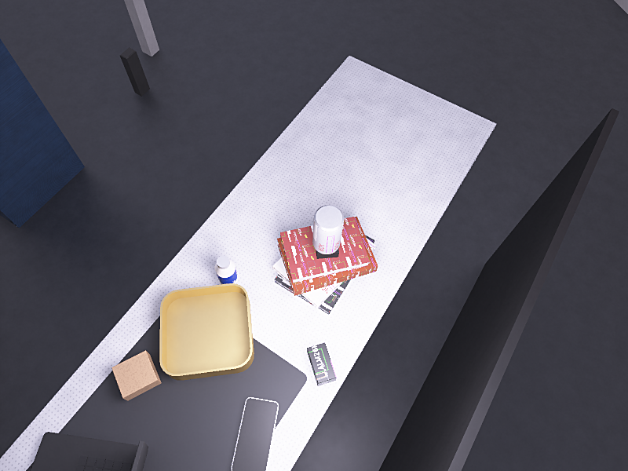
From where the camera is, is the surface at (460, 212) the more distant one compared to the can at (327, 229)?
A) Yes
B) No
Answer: A
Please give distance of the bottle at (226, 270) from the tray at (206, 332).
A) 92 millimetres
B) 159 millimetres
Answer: B
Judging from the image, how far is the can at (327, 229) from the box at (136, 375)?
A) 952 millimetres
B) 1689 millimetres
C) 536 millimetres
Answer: C
